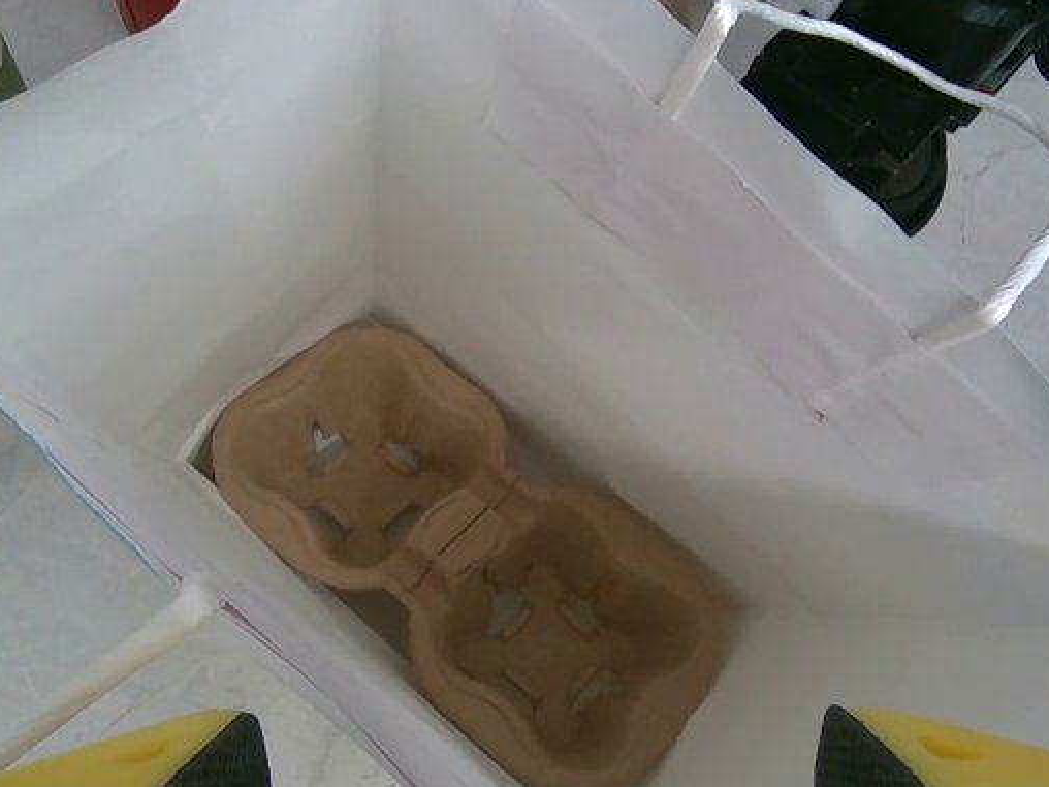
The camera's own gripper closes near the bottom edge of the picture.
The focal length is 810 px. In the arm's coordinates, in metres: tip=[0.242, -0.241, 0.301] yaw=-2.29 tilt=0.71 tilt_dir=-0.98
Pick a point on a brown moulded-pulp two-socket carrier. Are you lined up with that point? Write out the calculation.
Brown moulded-pulp two-socket carrier: at (475, 556)
Going straight down, the gripper lands at: (413, 669)
Error right in the image ≈ 0.023 m
Error up in the image ≈ 0.042 m
Image right, in the arm's axes = (cos(yaw), sin(yaw)) = (cos(-2.29), sin(-2.29)) = (-0.659, -0.752)
Image up, in the arm's axes = (-sin(yaw), cos(yaw)) = (0.752, -0.659)
Move = error right * image right + error up * image up = 0.023 * (-0.659, -0.752) + 0.042 * (0.752, -0.659) = (0.016, -0.045) m
Goal = tip + move = (0.242, -0.241) + (0.016, -0.045) = (0.258, -0.286) m
Distance to move = sqrt(0.016^2 + (-0.045)^2) = 0.048 m
Lined up (within 0.02 m)? 0.048 >= 0.02, so no
